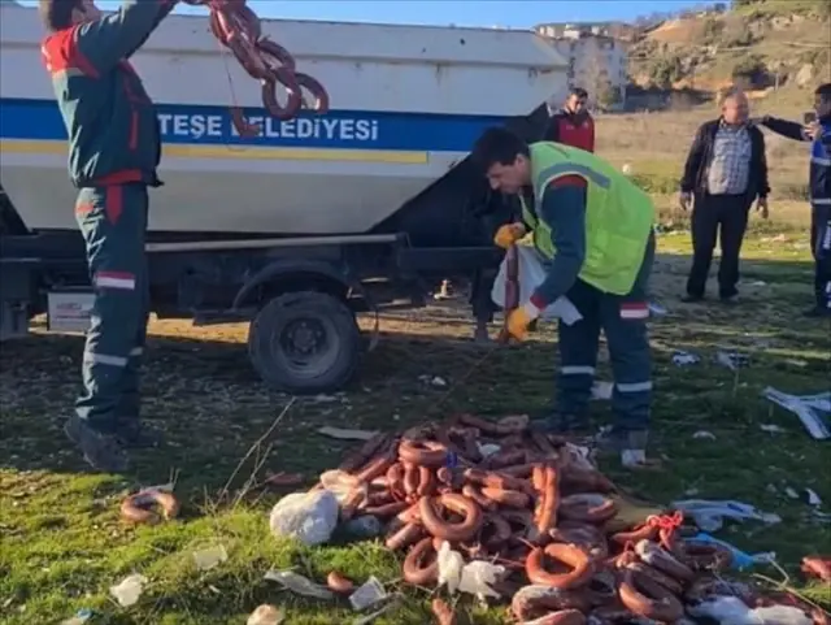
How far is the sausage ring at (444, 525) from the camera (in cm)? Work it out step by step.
Opposite edges: (419, 516), (482, 516)
True span ≈ 22.6 cm
Apparent span = 482 - 419 = 63 px
Focal length ≈ 1230 px
Distance from the camera = focal length · true span / apparent span = 1230 · 22.6 / 63 = 441.2 cm
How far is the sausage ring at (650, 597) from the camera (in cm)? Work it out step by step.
Opposite edges: (619, 582), (681, 617)
True span ≈ 22.6 cm
Apparent span = √((681 - 619)² + (617 - 582)²) = 71 px
Distance from the camera = focal length · true span / apparent span = 1230 · 22.6 / 71 = 391.5 cm
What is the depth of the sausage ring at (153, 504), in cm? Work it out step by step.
Opposite edges: (119, 510), (178, 502)
True span ≈ 23.9 cm
Apparent span = √((178 - 119)² + (510 - 502)²) = 60 px
Distance from the camera = focal length · true span / apparent span = 1230 · 23.9 / 60 = 489.9 cm
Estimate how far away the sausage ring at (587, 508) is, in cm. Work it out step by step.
Opposite edges: (558, 508), (617, 508)
True span ≈ 21.5 cm
Apparent span = 617 - 558 = 59 px
Distance from the camera = focal length · true span / apparent span = 1230 · 21.5 / 59 = 448.2 cm
